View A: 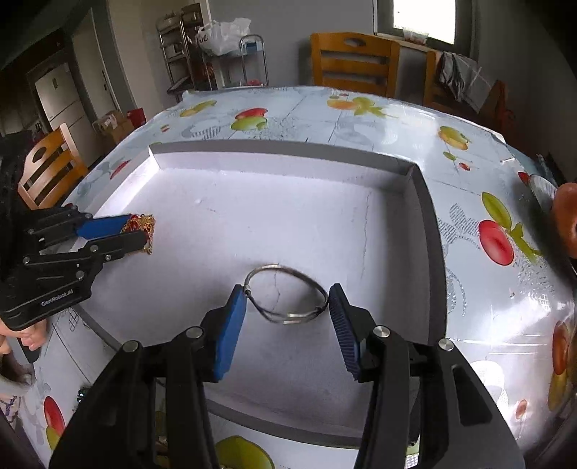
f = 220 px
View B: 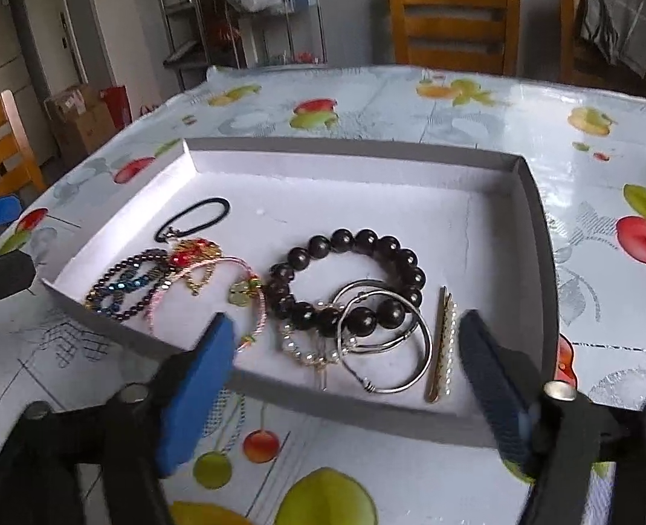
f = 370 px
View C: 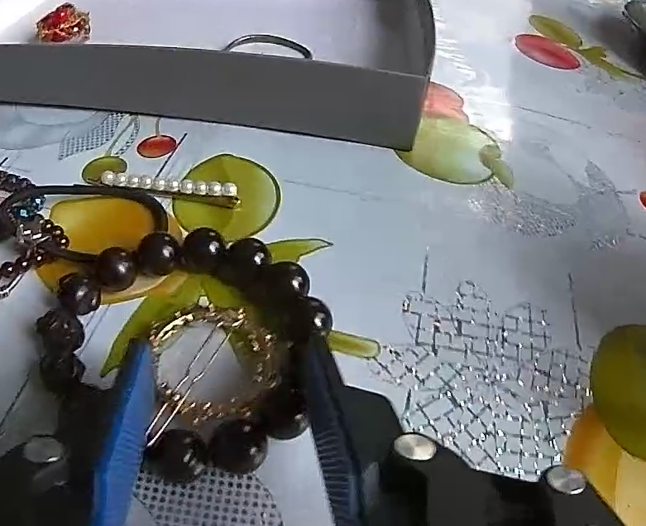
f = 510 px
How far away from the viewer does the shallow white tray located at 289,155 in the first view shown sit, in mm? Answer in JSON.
{"value_mm": 189}
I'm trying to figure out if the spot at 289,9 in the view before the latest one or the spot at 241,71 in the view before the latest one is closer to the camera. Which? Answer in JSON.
{"value": "spot at 241,71 in the view before the latest one"}
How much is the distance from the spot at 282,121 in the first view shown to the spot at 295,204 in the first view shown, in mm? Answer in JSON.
{"value_mm": 181}
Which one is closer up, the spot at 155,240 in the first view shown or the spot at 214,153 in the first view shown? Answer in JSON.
{"value": "spot at 155,240 in the first view shown"}
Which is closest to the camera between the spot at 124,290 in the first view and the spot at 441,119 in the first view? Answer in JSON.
{"value": "spot at 124,290 in the first view"}
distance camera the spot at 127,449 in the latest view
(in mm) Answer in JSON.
{"value_mm": 85}
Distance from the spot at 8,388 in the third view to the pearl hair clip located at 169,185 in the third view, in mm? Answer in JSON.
{"value_mm": 100}
